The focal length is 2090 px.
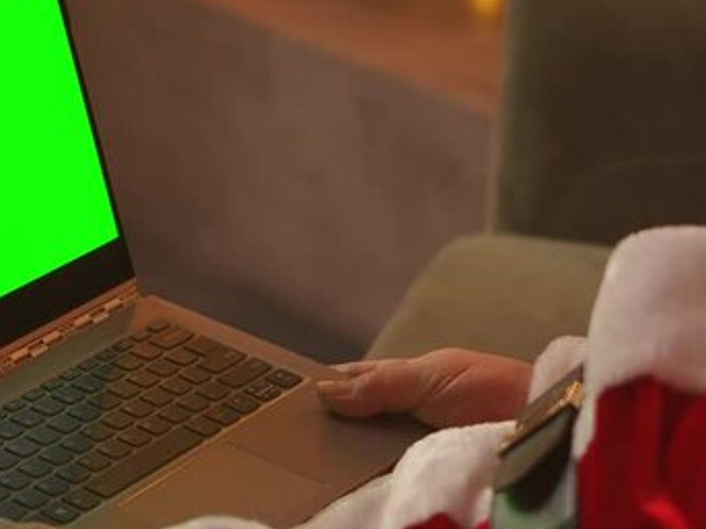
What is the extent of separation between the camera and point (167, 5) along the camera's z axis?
100 inches

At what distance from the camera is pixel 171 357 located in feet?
4.50

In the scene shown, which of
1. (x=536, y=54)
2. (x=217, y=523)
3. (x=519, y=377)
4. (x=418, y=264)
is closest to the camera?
(x=217, y=523)

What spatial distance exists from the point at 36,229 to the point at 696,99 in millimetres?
745

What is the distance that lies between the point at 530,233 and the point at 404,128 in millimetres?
426

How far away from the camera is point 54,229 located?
1.38 metres

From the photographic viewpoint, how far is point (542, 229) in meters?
1.98

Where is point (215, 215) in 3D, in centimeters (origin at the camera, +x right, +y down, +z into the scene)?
(-17, -6, 262)

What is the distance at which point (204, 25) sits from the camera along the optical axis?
252cm

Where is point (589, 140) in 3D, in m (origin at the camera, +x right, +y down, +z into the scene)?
(0.22, -0.11, 1.92)

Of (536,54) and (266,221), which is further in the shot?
(266,221)

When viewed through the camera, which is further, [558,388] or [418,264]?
[418,264]

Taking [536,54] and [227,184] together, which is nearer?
[536,54]

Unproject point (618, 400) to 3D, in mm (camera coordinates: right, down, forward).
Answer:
(127, 65, 1015)

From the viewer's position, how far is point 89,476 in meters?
1.26

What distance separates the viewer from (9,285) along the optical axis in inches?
53.1

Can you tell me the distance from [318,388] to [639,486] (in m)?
0.39

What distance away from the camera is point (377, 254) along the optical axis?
96.7 inches

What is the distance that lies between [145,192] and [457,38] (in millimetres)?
479

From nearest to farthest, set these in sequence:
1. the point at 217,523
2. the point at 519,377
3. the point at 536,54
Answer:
the point at 217,523, the point at 519,377, the point at 536,54

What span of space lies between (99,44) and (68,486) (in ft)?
4.82

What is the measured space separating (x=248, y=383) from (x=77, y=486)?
0.16 metres

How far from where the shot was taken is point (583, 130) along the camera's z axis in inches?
75.7
